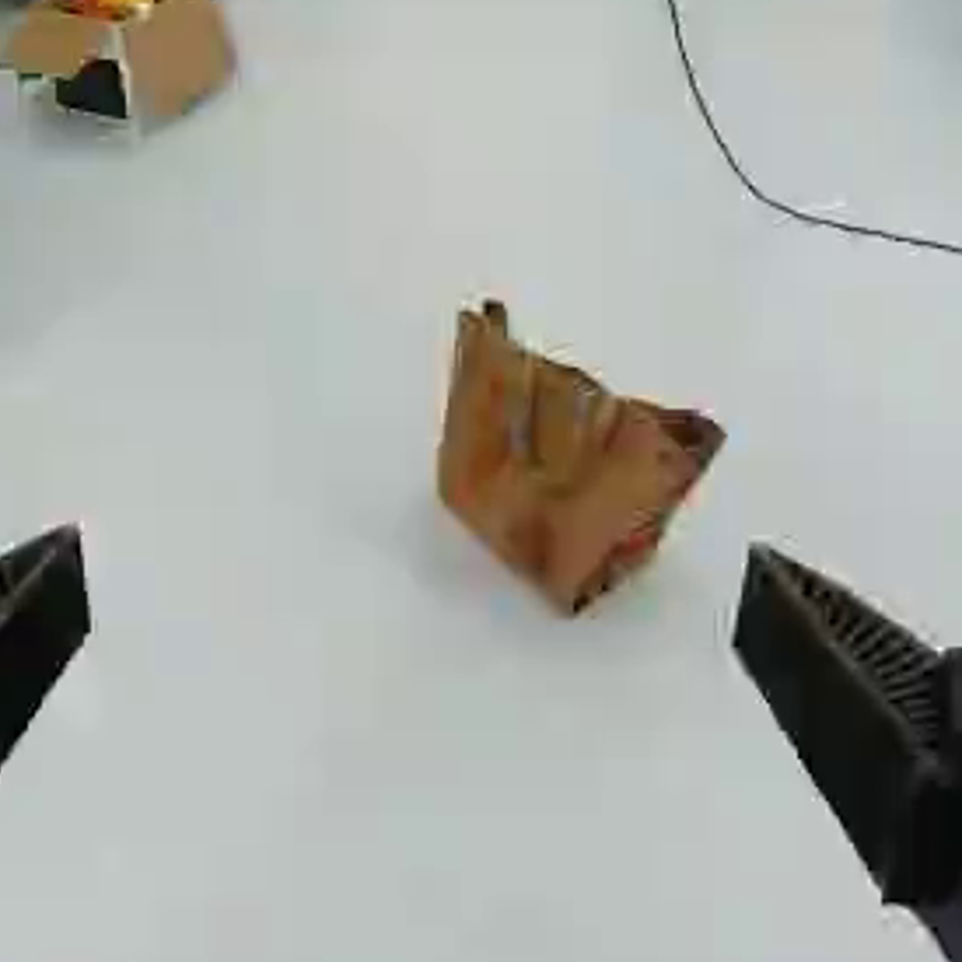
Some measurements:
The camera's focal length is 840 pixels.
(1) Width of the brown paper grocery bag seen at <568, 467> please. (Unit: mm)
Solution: 327 millimeters
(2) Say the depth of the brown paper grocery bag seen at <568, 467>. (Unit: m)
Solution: 1.053 meters
